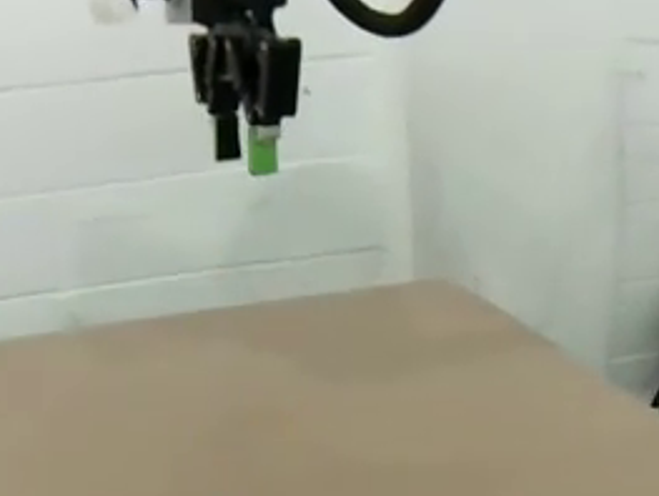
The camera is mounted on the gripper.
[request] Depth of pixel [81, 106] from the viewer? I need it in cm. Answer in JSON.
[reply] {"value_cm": 160.2}
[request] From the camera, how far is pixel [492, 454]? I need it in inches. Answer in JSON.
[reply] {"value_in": 21.6}
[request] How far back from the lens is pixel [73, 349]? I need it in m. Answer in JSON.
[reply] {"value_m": 0.720}
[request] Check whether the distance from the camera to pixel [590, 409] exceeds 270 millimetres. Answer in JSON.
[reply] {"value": true}
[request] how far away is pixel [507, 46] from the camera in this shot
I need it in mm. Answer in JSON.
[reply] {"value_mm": 1835}
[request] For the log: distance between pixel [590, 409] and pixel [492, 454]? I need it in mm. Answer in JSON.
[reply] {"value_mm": 102}
